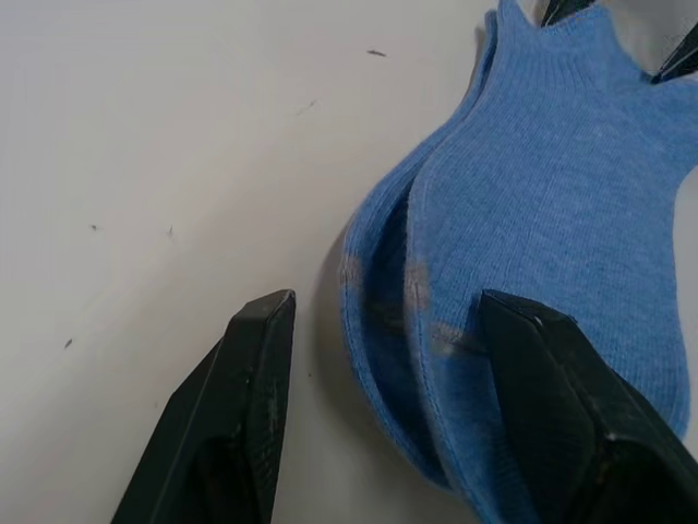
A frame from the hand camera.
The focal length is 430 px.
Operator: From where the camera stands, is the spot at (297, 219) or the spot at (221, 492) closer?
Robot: the spot at (221, 492)
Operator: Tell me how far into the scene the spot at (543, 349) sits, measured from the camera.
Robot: 7.0 centimeters
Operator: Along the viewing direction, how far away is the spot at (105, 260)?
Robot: 10.2 centimeters
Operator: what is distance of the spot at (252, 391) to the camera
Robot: 6.3 centimeters
